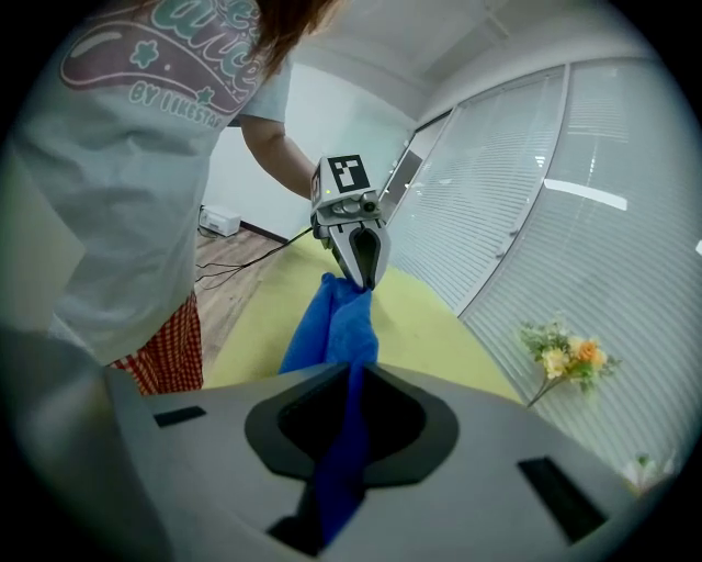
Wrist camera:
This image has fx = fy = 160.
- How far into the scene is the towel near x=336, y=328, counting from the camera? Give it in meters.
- 0.143 m
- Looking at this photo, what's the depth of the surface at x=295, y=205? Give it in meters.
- 1.933 m
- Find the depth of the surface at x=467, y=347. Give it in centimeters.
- 35.6 cm
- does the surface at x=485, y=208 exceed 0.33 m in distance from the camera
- Yes
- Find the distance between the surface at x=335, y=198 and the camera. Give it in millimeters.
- 195 mm
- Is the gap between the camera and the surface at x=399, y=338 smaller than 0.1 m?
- No
